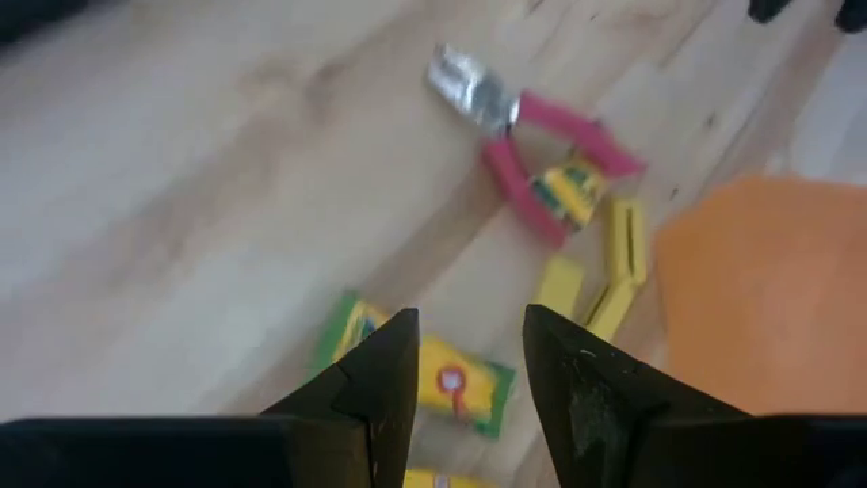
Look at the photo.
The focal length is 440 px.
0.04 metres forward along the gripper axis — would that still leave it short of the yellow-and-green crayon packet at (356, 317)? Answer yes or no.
yes
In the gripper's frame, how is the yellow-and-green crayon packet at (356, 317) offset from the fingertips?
0.048 metres to the left; 0.046 metres down; 0.087 metres forward
